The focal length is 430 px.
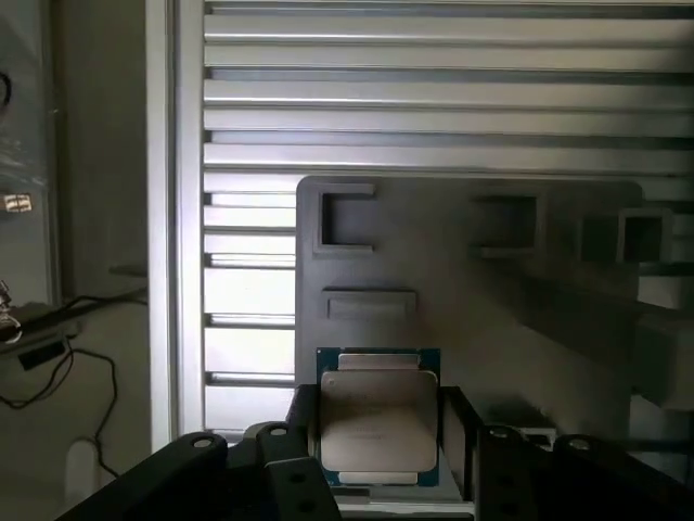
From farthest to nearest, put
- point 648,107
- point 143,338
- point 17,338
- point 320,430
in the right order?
point 143,338, point 17,338, point 648,107, point 320,430

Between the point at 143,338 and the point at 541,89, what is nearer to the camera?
the point at 541,89

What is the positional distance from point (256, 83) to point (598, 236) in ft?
0.735

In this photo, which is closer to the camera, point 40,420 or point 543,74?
point 543,74

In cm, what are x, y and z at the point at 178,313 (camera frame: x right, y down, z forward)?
(-11.1, 3.2, 28.1)

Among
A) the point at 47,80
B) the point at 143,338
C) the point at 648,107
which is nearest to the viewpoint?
the point at 648,107

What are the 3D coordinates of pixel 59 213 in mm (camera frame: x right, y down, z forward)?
(-702, -127, 1032)

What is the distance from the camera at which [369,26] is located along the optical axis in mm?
261

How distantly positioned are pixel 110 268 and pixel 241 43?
1006 mm

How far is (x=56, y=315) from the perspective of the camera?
39.4 centimetres

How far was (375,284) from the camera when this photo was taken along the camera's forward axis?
26.6cm

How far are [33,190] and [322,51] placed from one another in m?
0.995

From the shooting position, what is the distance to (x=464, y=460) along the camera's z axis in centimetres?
11.0

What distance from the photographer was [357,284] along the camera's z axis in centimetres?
26.6

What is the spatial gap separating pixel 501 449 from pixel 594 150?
235 millimetres

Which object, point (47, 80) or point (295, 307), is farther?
point (47, 80)

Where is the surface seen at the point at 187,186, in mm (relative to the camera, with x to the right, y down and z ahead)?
(-102, -51, 271)

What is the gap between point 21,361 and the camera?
1.126m

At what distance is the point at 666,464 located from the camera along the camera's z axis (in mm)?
274

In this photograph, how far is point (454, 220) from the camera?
10.32 inches

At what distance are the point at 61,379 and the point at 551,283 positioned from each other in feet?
4.267

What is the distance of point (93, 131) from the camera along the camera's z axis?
1.072 meters

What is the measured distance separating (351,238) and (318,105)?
0.086 metres
